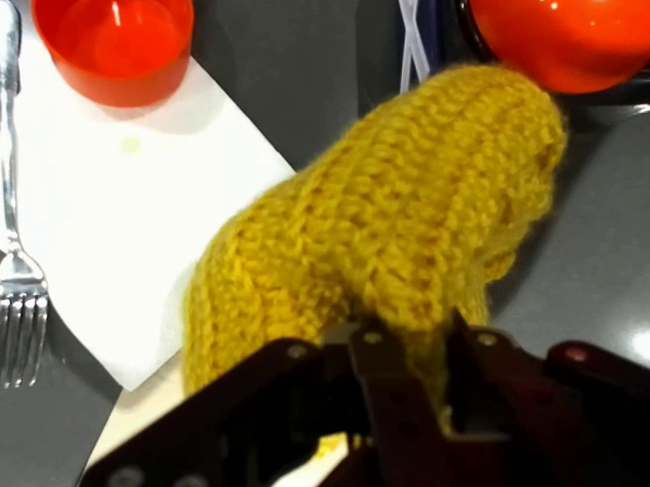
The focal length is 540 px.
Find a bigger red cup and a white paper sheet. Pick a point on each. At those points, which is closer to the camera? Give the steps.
Bigger red cup: pixel (122, 83), depth ≈ 26.3 cm
White paper sheet: pixel (180, 189), depth ≈ 30.2 cm
Comparison: 26.3 < 30.2
Answer: bigger red cup
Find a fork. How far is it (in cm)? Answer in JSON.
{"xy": [20, 275], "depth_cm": 30.0}
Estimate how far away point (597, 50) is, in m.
0.210
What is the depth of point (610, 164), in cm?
30.9
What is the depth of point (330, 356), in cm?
12.9
